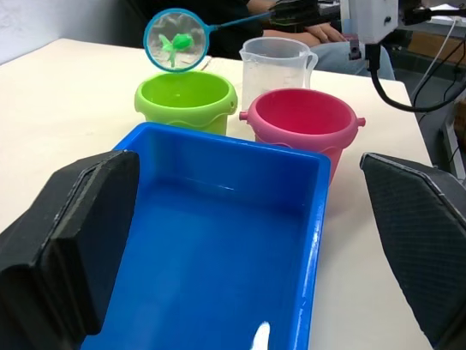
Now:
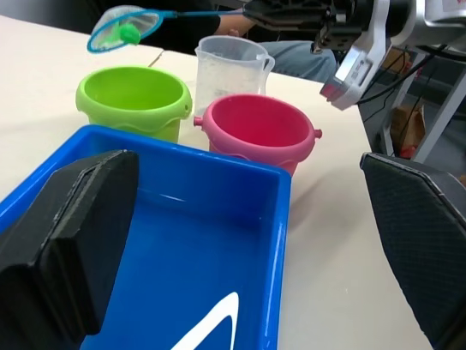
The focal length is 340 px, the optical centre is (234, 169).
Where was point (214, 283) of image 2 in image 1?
[260, 264]
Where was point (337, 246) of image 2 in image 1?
hidden
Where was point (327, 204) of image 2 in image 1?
hidden
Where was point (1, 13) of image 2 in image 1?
[70, 37]
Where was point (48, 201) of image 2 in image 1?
on the gripper
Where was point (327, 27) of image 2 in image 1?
moved
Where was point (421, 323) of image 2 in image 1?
on the gripper
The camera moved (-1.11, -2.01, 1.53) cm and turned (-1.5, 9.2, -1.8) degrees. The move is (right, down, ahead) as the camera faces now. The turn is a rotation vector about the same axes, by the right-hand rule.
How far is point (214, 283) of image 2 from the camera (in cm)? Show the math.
Match in image 1: (260, 264)
Lens distortion: small
With the camera's turn undone = (260, 264) rotated by (1.5, -9.2, 1.8) degrees = (202, 254)
Parallax in y = 254 − 283 = -29 px
Pixels from centre = 254 − 169 = 85 px
Depth = (focal length × move down − pixels from centre × move ahead) / parallax = (340 × (-2.01) − 85 × 1.53) / (-29) = (-683.4 − 130.05) / (-29) = -813.45 / (-29) = 28.1 cm
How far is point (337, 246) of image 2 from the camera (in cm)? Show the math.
Match in image 1: hidden, so can't triangulate
Depth by eye ≈ 34.4 cm
